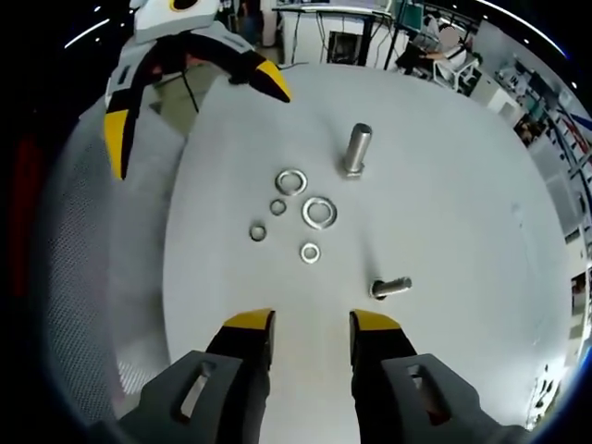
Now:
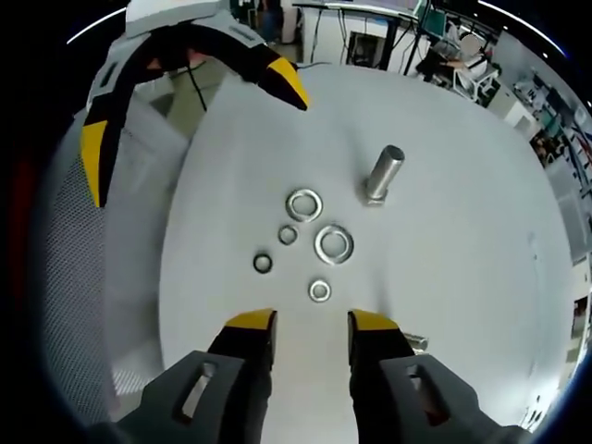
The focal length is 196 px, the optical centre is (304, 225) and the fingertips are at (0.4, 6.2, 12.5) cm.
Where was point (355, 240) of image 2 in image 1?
[338, 208]
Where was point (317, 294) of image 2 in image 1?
[308, 255]
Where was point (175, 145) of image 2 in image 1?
[173, 142]
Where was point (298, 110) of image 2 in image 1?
[282, 103]
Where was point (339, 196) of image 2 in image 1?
[320, 172]
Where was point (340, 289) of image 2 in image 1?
[328, 250]
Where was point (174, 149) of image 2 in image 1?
[172, 145]
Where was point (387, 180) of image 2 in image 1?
[361, 154]
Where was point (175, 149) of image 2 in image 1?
[173, 145]
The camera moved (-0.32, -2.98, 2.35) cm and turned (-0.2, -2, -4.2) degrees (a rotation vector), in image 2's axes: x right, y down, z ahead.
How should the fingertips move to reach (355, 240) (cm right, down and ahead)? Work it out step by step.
In image 1: (338, 208)
Lens distortion: small
With the camera's turn undone = (338, 208) rotated by (0.2, 2, 4.2) degrees = (346, 210)
Disparity in y = 210 - 240 = -30 px
Pixels from centre = 210 - 225 = -15 px
Depth = (focal length × move down - pixels from centre × move ahead) / disparity = (196 × (-2.98) - (-15) × 2.35) / (-30) = (-584.08 - (-35.25)) / (-30) = -548.83 / (-30) = 18.3 cm
Right of the camera = (x - centre x) × depth / focal length = (355 - 304) × 18.3 / 196 = 4.8 cm
Down from the camera = (y - centre y) × depth / focal length = (240 - 225) × 18.3 / 196 = 1.4 cm
From the fingertips = (right, down, depth) - fingertips = (4.8, 1.4, 18.3) - (0.4, 6.2, 12.5) = (4.4, -4.8, 5.8) cm
Would the fingertips close on that exact spot? no
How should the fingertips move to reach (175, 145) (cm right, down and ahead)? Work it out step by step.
In image 1: (173, 142)
Lens distortion: too large to triangulate
Estimated depth ≈ 21.1 cm
Right of the camera ≈ -17.8 cm
Down from the camera ≈ -11.1 cm
From the fingertips = (right, down, depth) - fingertips = (-17.8, -11.1, 21.1) - (0.4, 6.2, 12.5) = (-18.2, -17.3, 8.6) cm
Would the fingertips close on that exact spot? no
